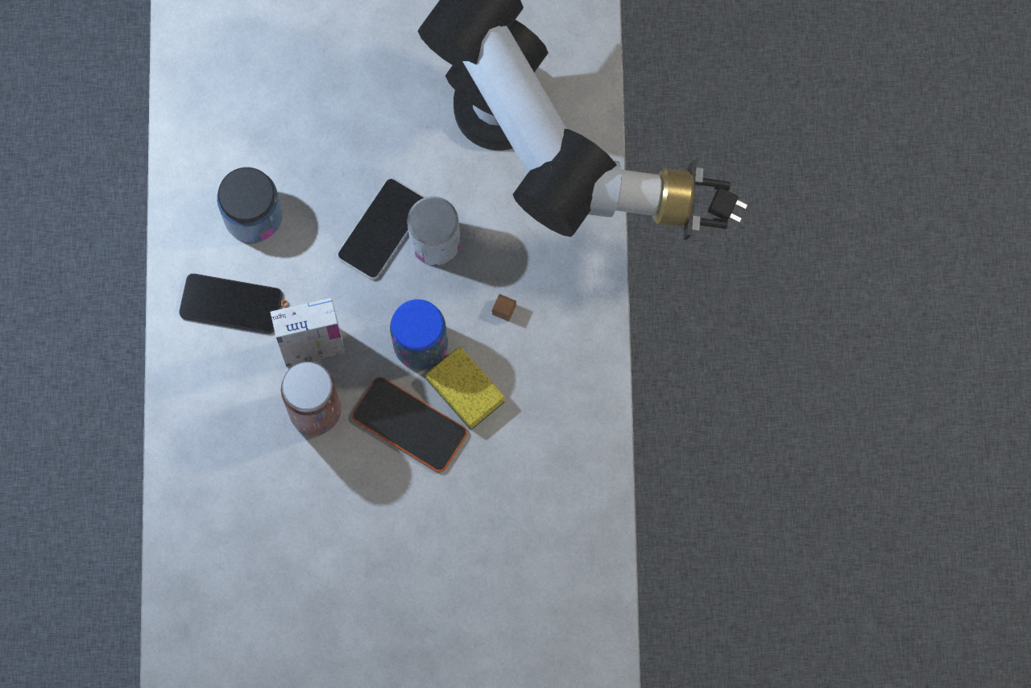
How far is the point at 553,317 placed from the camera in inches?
166.35

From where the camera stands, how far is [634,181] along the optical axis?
3992 millimetres

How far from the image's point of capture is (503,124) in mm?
3994

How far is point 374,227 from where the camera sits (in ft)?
13.96

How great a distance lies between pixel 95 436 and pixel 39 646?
14.51 inches

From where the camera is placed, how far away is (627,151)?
5013 millimetres

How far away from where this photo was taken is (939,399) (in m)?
4.89

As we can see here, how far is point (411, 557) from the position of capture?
4.14m

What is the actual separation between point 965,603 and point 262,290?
1360 millimetres

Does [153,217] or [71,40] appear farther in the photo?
[71,40]

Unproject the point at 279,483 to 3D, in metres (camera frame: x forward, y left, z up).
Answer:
(4.166, 0.341, -0.202)

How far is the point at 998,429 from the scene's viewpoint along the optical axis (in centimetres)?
487.9

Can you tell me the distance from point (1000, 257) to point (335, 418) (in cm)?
138.2

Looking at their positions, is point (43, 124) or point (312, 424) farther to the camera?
point (43, 124)

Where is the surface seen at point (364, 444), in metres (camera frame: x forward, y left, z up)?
(4.179, 0.219, -0.146)

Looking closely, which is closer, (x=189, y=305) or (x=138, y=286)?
(x=189, y=305)

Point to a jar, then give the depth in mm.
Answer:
(419, 334), 4104 mm

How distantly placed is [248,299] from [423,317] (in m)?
0.29

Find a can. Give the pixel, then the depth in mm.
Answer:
[434,230], 4146 mm
